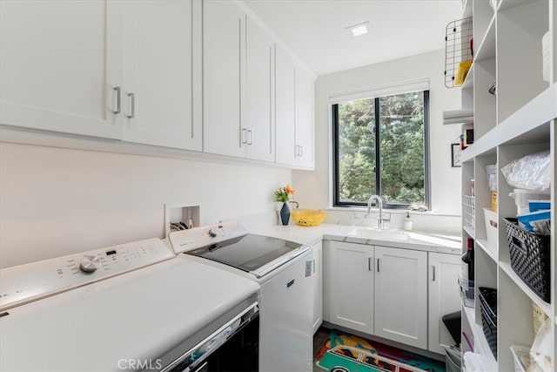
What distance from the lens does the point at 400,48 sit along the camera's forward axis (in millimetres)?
2271

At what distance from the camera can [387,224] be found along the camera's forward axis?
8.07 ft

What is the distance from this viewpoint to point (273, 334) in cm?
117

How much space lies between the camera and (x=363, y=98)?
2.68 meters

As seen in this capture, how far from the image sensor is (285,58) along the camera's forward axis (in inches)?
87.1

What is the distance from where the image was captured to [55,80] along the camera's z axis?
811mm

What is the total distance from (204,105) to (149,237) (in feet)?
2.70

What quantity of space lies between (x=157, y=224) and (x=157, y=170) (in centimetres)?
33

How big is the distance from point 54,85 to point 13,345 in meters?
0.75

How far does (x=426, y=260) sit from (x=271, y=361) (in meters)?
1.34

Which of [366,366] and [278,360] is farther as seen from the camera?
[366,366]

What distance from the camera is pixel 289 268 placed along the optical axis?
134 cm

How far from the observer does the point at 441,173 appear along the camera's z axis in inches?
90.7

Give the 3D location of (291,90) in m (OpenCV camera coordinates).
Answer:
(0.12, -0.89, 2.31)

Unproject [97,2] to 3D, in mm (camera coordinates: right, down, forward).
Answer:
(-663, -671, 909)

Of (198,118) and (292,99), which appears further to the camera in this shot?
(292,99)

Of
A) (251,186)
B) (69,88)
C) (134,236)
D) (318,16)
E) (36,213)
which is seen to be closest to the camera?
(69,88)

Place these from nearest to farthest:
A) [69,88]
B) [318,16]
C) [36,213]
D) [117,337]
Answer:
[117,337] → [69,88] → [36,213] → [318,16]

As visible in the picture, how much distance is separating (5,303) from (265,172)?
1940 mm

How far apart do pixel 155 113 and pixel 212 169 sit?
2.66 feet

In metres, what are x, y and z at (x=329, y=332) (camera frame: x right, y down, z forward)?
(0.46, 1.32, 2.25)

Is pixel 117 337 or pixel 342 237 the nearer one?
pixel 117 337

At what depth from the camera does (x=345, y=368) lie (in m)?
1.81
